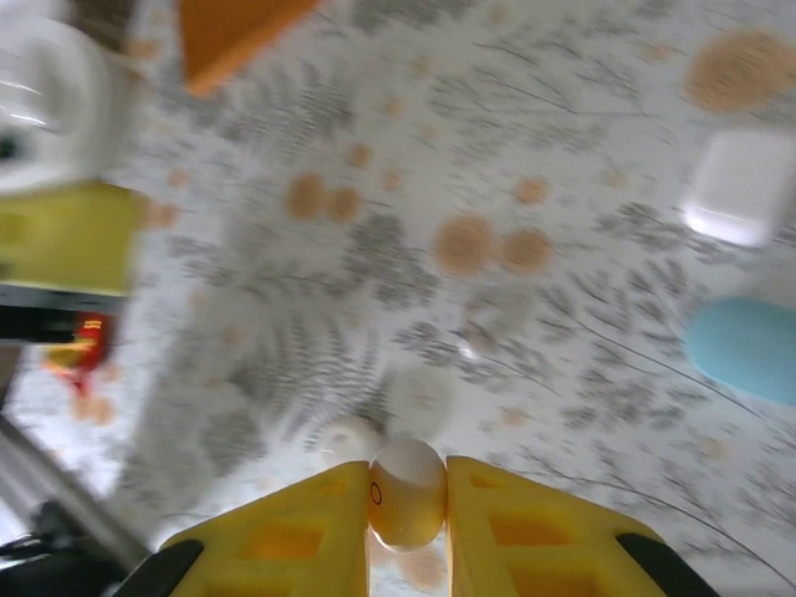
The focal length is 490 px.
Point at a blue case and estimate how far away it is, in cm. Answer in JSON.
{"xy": [753, 352], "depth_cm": 20.8}
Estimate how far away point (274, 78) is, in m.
0.43
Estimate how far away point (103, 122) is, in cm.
11.8
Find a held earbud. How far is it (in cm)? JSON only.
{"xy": [407, 499], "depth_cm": 8.3}
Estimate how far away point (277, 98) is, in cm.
42.7
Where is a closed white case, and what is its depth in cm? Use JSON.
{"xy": [743, 187], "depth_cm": 22.6}
